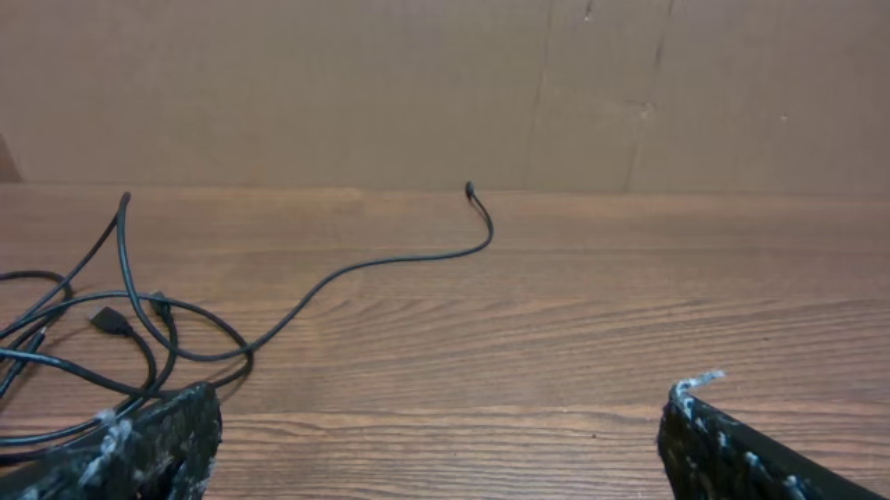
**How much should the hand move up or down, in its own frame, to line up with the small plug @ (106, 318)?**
13.2cm down

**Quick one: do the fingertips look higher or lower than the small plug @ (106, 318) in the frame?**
Lower

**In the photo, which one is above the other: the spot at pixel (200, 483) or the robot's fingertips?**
The robot's fingertips

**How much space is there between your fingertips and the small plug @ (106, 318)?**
Roughly 37.5cm

